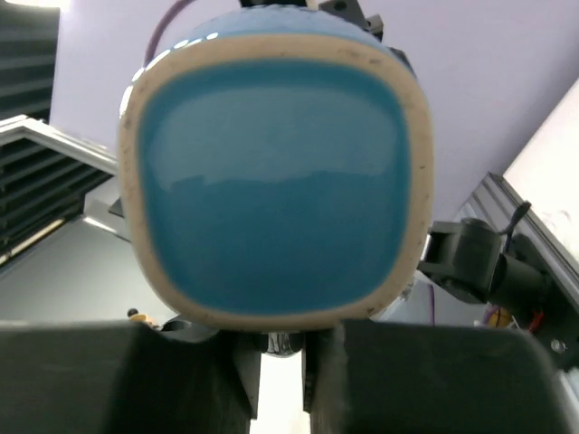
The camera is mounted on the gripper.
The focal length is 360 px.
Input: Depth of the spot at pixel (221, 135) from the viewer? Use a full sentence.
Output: In camera coordinates, the spot at pixel (221, 135) has a depth of 64 millimeters.
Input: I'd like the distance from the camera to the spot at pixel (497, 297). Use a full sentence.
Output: From the viewpoint of this photo, the spot at pixel (497, 297) is 416 millimeters away.
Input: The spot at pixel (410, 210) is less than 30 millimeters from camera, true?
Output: no
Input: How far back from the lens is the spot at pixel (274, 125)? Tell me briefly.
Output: The depth of the spot at pixel (274, 125) is 63 millimeters.
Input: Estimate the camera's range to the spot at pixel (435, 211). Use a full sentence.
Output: Measured from the camera, the spot at pixel (435, 211) is 723 millimeters away.
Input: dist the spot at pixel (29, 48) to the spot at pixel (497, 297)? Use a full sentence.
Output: The distance of the spot at pixel (29, 48) from the spot at pixel (497, 297) is about 2829 millimeters.
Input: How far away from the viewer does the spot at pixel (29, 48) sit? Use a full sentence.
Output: The camera is separated from the spot at pixel (29, 48) by 2183 millimeters.
